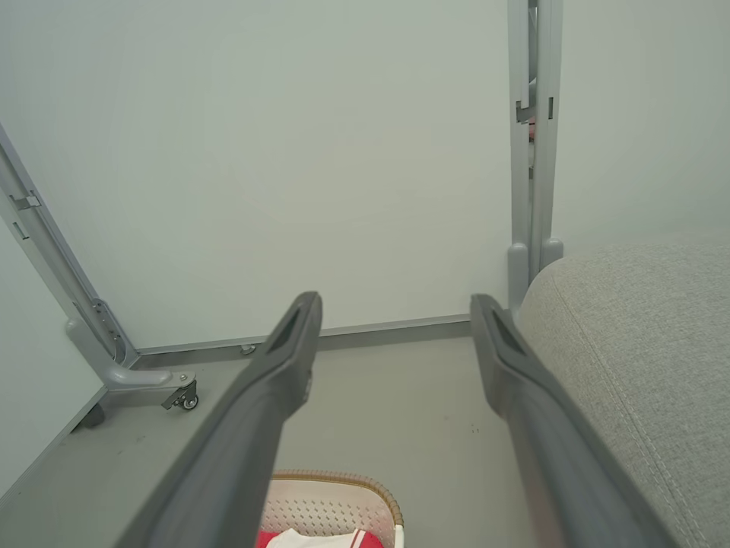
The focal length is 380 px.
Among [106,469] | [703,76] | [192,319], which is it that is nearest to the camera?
[703,76]

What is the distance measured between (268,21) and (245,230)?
377 millimetres

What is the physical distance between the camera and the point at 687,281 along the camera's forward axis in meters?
0.34

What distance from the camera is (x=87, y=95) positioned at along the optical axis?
2.216 feet

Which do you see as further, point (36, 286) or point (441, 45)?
point (36, 286)

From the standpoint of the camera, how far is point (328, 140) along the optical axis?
0.68m

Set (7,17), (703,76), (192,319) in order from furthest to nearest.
(192,319), (7,17), (703,76)

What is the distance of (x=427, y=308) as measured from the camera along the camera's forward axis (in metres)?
0.83

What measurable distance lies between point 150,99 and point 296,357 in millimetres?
763

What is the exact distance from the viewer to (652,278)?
1.178 ft

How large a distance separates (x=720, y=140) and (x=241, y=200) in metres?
0.88

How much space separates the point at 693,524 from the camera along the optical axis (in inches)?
7.79

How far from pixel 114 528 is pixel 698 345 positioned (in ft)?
2.80

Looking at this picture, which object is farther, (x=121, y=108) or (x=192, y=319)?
(x=192, y=319)

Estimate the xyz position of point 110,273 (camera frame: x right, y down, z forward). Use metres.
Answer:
(-0.574, 0.000, 0.859)

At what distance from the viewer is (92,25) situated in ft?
2.03

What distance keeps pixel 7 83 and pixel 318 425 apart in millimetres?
862

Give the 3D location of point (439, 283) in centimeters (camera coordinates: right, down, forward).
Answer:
(16.2, 2.1, 79.5)

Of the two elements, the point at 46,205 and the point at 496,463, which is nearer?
the point at 496,463

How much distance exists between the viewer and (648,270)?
0.37m

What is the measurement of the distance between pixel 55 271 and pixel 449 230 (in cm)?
80.9

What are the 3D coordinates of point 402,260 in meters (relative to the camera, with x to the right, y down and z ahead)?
(0.080, -0.027, 0.776)

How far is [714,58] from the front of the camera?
544mm
